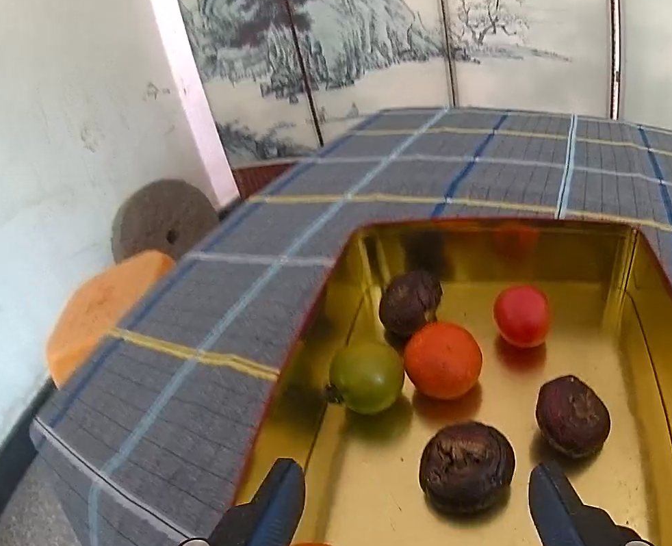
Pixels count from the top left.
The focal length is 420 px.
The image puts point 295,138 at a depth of 1517 millimeters.
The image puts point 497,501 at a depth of 146 millimeters.
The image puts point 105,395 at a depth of 278 millimeters.
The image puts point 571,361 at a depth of 193 millimeters.
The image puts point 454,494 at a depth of 137 millimeters.
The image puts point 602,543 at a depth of 57 millimeters.
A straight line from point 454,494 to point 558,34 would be 1019 millimeters long.
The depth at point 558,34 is 773 millimeters.
